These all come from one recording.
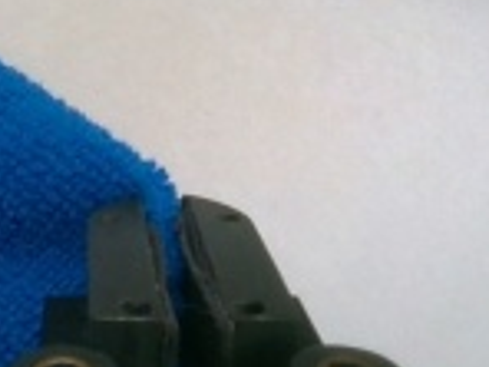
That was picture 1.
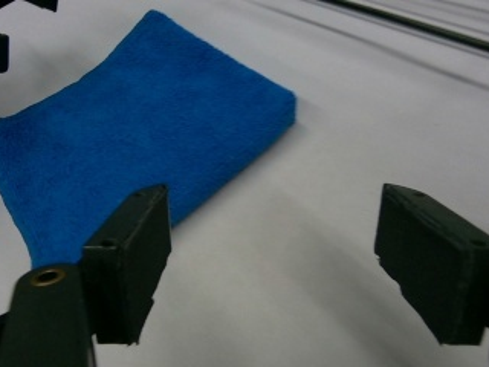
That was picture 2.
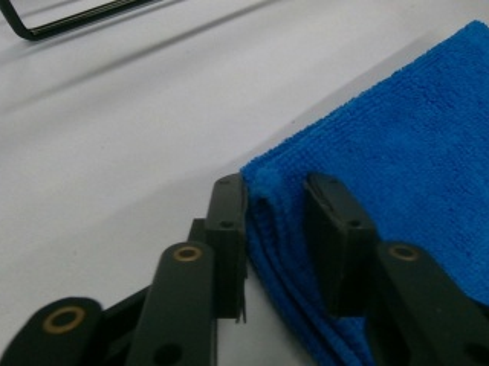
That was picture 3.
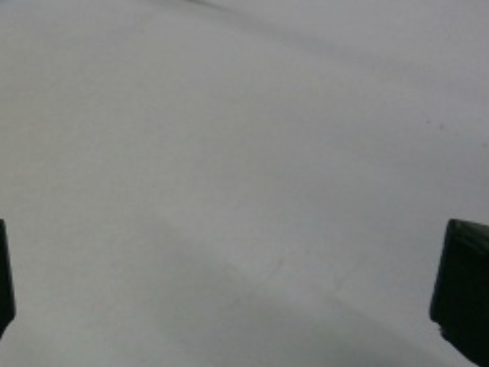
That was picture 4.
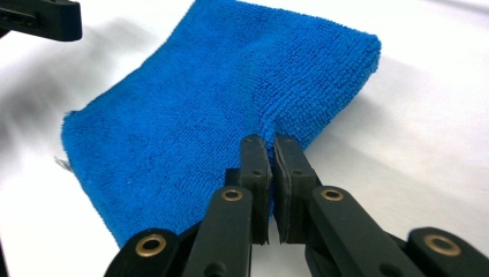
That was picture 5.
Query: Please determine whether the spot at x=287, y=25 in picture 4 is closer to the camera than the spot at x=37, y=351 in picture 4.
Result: No.
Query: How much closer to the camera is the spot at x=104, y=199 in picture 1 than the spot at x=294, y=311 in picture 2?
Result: 2.6 centimetres.
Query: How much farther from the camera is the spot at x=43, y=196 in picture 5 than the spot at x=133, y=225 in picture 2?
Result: 10.1 centimetres.
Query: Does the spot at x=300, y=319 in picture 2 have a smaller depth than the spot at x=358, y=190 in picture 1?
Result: Yes.
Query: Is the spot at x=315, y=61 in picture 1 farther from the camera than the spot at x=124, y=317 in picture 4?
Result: Yes.
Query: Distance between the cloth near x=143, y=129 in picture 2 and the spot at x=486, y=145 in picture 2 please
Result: 17.7 centimetres.
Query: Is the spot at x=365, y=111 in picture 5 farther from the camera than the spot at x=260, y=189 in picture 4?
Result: No.
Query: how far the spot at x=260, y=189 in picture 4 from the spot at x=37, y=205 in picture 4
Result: 9.0 centimetres.
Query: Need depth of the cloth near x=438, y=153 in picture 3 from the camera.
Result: 11.4 centimetres.
